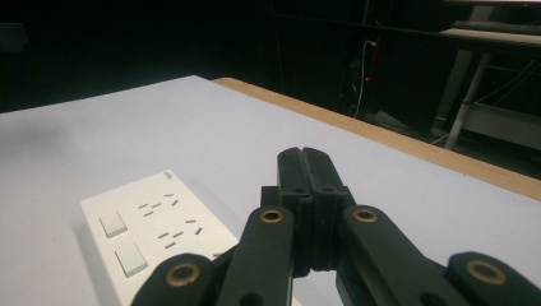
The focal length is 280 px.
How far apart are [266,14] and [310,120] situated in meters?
1.168

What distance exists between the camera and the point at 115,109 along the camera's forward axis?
50.2 cm

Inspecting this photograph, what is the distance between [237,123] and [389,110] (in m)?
2.108

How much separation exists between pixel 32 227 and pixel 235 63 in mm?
1240

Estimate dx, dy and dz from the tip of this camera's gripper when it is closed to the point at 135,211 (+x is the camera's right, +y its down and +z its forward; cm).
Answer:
(-12.7, 4.5, 13.0)

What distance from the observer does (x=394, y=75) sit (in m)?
2.159

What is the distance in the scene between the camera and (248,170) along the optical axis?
350 millimetres

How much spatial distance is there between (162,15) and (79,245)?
3.170 ft

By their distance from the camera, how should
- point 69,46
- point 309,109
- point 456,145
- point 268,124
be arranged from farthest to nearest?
point 456,145 > point 69,46 > point 309,109 > point 268,124

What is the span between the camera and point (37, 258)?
0.226 metres

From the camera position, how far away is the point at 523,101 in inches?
69.08

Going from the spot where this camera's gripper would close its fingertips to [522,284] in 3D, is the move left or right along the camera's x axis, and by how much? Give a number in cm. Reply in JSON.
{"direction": "right", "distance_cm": 3.7}

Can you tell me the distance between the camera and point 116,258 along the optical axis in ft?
0.657

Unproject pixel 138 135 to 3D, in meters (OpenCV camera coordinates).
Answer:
(-0.198, -0.026, 0.416)

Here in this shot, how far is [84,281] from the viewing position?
210 millimetres

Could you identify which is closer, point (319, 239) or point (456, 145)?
point (319, 239)

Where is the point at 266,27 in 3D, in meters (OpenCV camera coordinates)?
(-0.023, -0.684, 1.508)

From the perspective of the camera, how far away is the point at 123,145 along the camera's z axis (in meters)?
0.387

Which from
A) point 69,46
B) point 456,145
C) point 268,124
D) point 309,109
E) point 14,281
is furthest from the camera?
point 456,145

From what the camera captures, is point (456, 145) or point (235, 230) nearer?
point (235, 230)

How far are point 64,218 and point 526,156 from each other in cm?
235.7

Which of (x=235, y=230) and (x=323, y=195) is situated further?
(x=235, y=230)

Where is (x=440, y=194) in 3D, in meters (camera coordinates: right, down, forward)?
(0.198, 0.049, 0.320)

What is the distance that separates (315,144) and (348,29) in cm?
89.5

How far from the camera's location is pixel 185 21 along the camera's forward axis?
3.522 ft

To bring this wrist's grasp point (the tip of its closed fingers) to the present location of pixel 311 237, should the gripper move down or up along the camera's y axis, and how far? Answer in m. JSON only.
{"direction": "down", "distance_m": 0.018}

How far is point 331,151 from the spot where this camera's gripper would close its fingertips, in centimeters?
29.5
